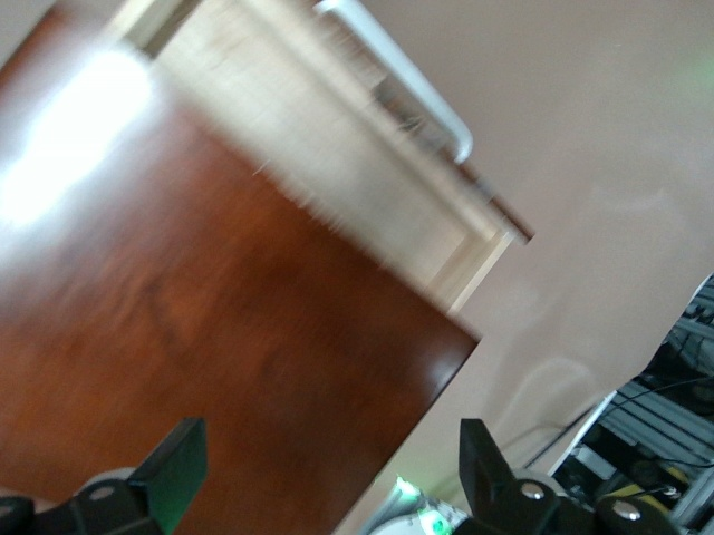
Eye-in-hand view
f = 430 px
**the depth at the drawer at pixel (335, 188) in centimeters? Roughly is fine.**
38 cm

**Of the spot at (260, 509) and the spot at (486, 198), which sits deeper in the scene?**
the spot at (486, 198)

**Distance from camera to the spot at (656, 200) minus distance to the spot at (522, 493): what is it in centimeters? Roughly is fine.**
56 cm

